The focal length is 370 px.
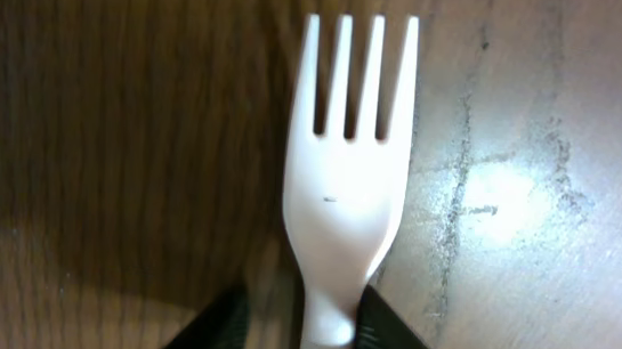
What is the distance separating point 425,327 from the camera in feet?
0.312

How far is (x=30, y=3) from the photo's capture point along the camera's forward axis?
0.211 ft

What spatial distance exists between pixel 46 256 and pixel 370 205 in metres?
0.076

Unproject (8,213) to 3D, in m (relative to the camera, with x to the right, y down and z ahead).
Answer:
(-0.068, 0.009, 0.080)

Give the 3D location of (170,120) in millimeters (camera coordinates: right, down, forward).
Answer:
(-28, -11, 73)

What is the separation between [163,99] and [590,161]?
0.088 meters

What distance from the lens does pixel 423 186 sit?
80 mm

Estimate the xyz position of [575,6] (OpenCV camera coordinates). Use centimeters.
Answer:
(4.7, -3.0, 6.7)

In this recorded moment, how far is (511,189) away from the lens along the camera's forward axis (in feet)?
0.264

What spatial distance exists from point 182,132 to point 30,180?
0.036 meters

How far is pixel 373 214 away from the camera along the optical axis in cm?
7.5

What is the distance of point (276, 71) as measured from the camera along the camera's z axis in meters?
0.069

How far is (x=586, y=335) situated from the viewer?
9.7 centimetres

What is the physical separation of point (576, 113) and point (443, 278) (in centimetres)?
4.5

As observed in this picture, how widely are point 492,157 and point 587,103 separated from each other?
2.0 cm

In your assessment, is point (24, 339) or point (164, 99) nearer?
point (164, 99)

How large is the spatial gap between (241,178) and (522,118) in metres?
0.058

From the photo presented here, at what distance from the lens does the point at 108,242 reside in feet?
0.273

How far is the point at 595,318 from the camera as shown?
0.094 m
